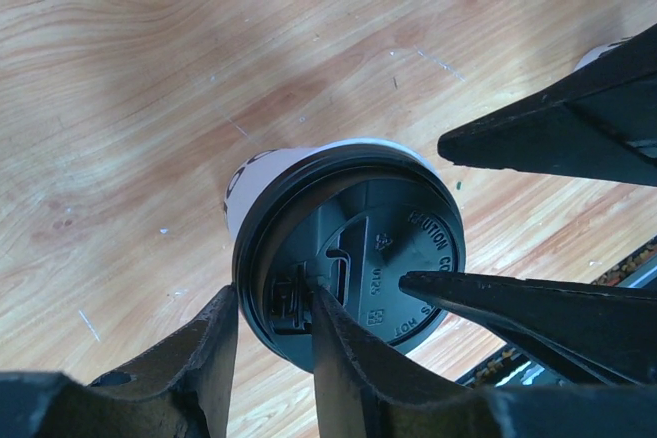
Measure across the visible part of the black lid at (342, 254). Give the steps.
Actual span ≈ 8.4 cm
Opposite edges: (234, 276), (461, 232)
Span in the image = √((461 − 234)² + (276 − 232)²) = 231 px
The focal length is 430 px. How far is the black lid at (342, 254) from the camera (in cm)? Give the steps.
Distance = focal length × actual span ÷ span in the image = 430 × 8.4 ÷ 231 = 15.6 cm
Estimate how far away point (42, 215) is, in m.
0.23
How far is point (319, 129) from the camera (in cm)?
26.1
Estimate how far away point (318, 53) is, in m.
0.25
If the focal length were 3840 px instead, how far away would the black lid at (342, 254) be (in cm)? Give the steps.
Distance = focal length × actual span ÷ span in the image = 3840 × 8.4 ÷ 231 = 139.6 cm
